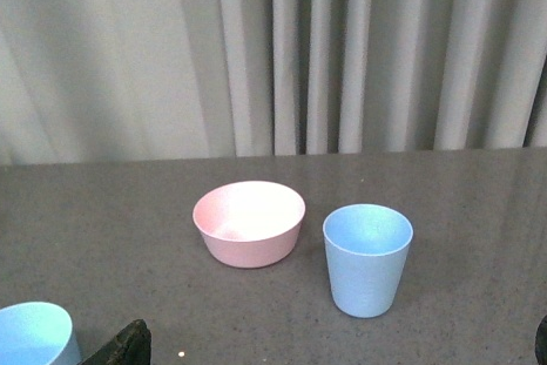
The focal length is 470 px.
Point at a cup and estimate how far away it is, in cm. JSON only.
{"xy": [369, 237], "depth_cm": 44.8}
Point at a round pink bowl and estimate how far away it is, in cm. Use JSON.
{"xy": [249, 221], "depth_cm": 56.0}
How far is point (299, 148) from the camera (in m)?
0.745
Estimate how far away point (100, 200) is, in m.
0.622
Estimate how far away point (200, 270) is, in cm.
49.3
